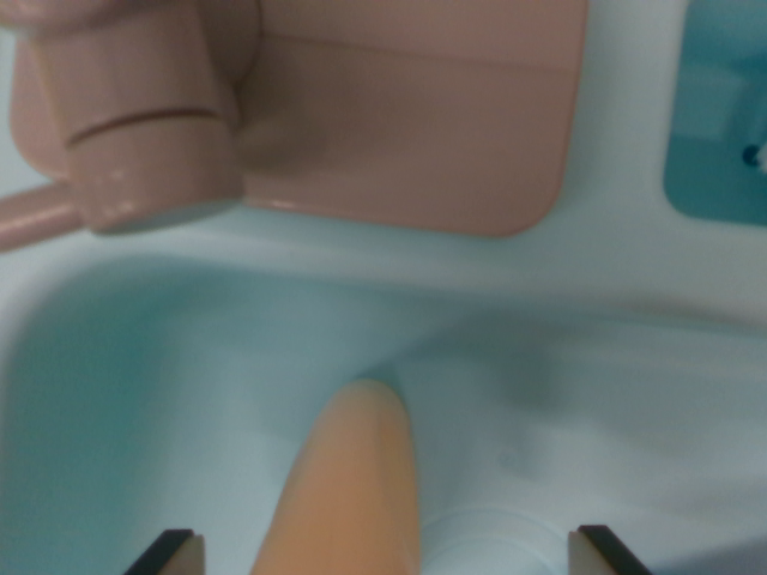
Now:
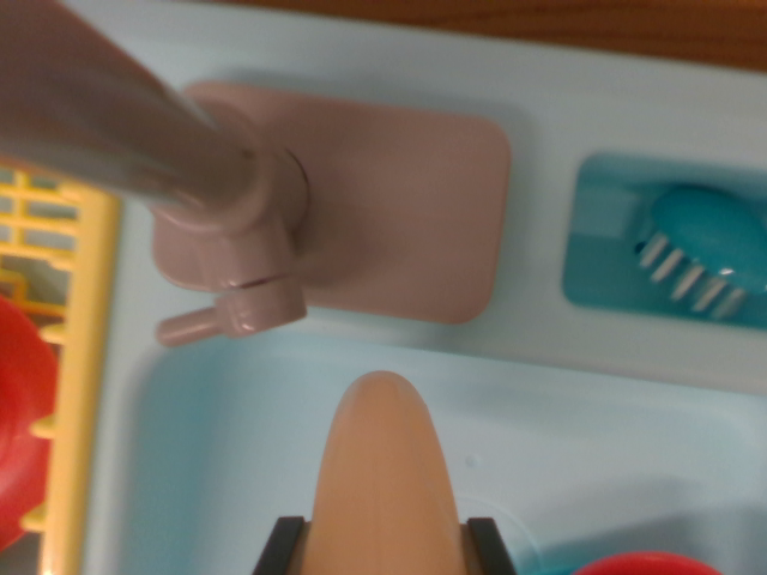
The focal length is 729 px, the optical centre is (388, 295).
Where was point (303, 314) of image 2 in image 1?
[240, 196]
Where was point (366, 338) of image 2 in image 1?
[357, 268]
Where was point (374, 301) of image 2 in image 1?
[370, 200]
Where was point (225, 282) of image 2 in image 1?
[86, 122]
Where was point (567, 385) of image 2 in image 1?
[636, 352]
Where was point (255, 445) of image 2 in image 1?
[210, 437]
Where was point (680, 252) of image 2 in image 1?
out of view
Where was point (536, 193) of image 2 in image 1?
[624, 35]
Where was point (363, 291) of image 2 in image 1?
[352, 184]
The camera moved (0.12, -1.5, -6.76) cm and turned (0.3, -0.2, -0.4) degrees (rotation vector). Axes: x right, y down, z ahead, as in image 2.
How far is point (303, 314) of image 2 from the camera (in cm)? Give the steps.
In image 1: (240, 196)
Lens distortion: small
With the camera's turn undone = (240, 196) rotated by (-0.3, 0.2, 0.4) degrees = (243, 199)
Parallax in y = 199 - 314 = -115 px
Pixels from centre = 199 - 295 = -96 px
Depth = (focal length * move down - pixels from centre * move ahead) / parallax = (729 * (-1.5) - (-96) * (-6.76)) / (-115) = (-1093.5 - 648.96) / (-115) = -1742.46 / (-115) = 15.2 cm
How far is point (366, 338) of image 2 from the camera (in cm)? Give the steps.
In image 1: (357, 268)
Lens distortion: small
With the camera's turn undone = (357, 268) rotated by (-0.3, 0.2, 0.4) degrees = (360, 272)
Parallax in y = 272 - 338 = -66 px
Pixels from centre = 272 - 295 = -23 px
Depth = (focal length * move down - pixels from centre * move ahead) / parallax = (729 * (-1.5) - (-23) * (-6.76)) / (-66) = (-1093.5 - 155.48) / (-66) = -1248.98 / (-66) = 18.9 cm
